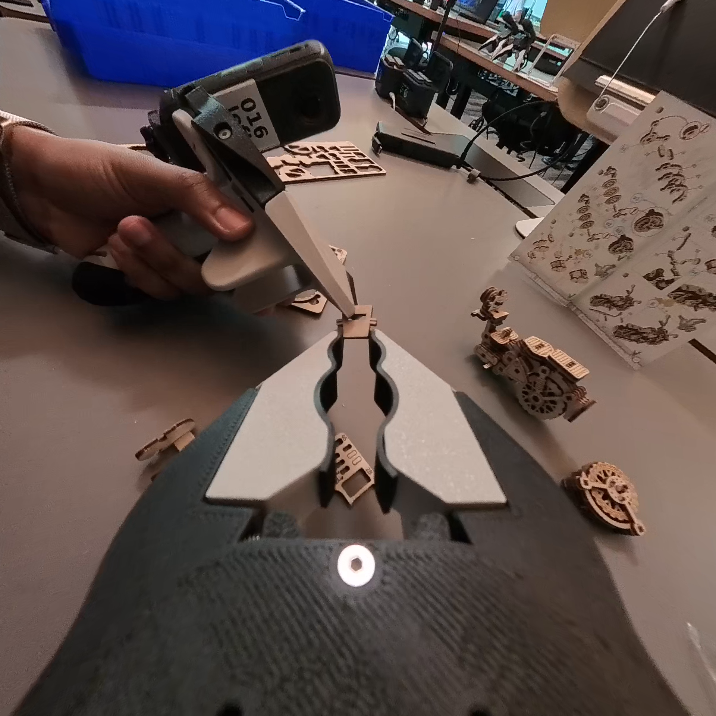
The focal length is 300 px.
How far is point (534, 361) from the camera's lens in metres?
0.211

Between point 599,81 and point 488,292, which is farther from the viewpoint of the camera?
point 599,81

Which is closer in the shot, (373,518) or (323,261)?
(323,261)

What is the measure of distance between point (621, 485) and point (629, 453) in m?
0.062

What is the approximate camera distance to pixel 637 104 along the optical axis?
28.6cm

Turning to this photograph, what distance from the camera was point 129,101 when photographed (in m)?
0.364

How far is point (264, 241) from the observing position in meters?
0.149

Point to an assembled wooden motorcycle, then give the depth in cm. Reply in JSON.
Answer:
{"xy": [530, 371], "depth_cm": 21.7}

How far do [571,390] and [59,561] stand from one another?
28.0 centimetres

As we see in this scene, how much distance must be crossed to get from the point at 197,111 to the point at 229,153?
31 millimetres

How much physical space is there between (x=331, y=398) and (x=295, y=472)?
41mm

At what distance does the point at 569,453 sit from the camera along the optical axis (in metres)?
0.217

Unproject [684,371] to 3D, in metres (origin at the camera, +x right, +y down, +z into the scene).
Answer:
(0.340, 0.014, 0.312)

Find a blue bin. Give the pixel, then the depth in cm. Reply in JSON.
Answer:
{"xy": [194, 38], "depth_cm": 38.4}

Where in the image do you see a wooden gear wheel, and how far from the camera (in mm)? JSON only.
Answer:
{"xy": [604, 496], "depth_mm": 188}

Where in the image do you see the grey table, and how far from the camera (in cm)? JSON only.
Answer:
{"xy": [116, 368], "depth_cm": 17.5}

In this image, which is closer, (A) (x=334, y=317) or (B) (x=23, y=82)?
(A) (x=334, y=317)

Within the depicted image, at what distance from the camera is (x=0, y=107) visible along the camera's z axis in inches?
11.55

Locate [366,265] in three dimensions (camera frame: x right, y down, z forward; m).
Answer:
(0.008, -0.089, 0.289)

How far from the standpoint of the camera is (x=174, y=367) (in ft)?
0.602

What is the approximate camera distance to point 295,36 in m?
0.432
